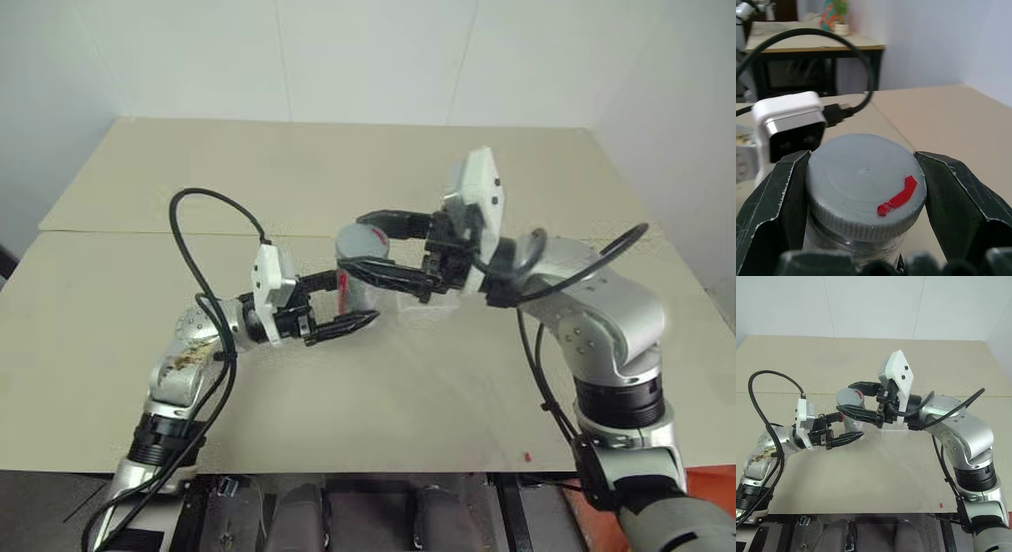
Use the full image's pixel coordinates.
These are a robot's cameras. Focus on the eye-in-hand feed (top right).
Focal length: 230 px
1. Before I do anything, I need to know how wide the grey lid near (863, 184) is. Report lengths in millimeters. Number only.
43
2. Where along the depth axis is the grey lid near (863, 184), counting from the camera? Report lengths in millimeters. Number only.
81
